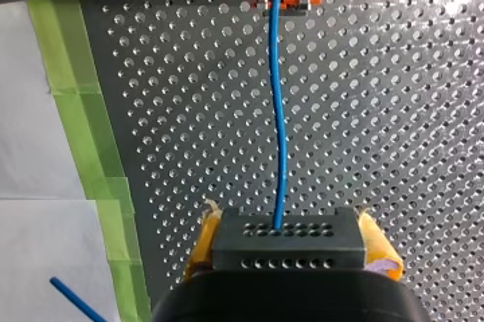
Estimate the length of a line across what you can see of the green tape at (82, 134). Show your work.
Actual size ≈ 4.8 cm
Edges: (75, 164), (117, 153)
Size in pixels = sqrt((117 - 75)^2 + (164 - 153)^2) = 43 px
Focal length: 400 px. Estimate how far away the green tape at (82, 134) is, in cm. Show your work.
Distance = focal length * actual size / size in pixels = 400 * 4.8 / 43 = 44.7 cm
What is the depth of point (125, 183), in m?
0.449
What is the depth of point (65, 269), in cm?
49.9
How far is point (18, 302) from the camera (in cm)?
52.9
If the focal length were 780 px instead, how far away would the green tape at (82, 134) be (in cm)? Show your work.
Distance = focal length * actual size / size in pixels = 780 * 4.8 / 43 = 87.1 cm
